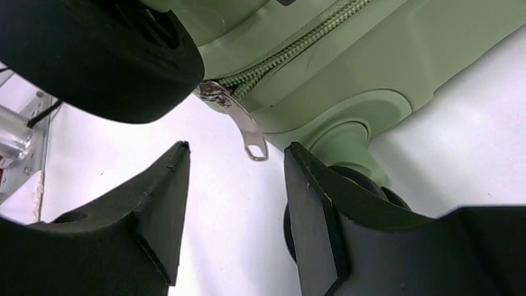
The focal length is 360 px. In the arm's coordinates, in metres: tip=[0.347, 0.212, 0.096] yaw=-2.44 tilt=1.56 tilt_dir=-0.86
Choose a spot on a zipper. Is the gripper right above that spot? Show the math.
Zipper: at (212, 92)
Spot straight below the gripper: (333, 225)
Gap right in the image ≈ 0.003 m
Gap up in the image ≈ 0.016 m
Image right, in the arm's axes = (cos(yaw), sin(yaw)) = (cos(-2.44), sin(-2.44)) = (-0.764, -0.645)
Image up, in the arm's axes = (-sin(yaw), cos(yaw)) = (0.645, -0.764)
Move = gap right × image right + gap up × image up = 0.003 × (-0.764, -0.645) + 0.016 × (0.645, -0.764) = (0.008, -0.014) m
Goal = tip + move = (0.347, 0.212) + (0.008, -0.014) = (0.355, 0.198) m
Length of the move = √(0.008² + (-0.014)²) = 0.016 m
Lined up (within 0.02 m)? 0.016 < 0.02, so yes
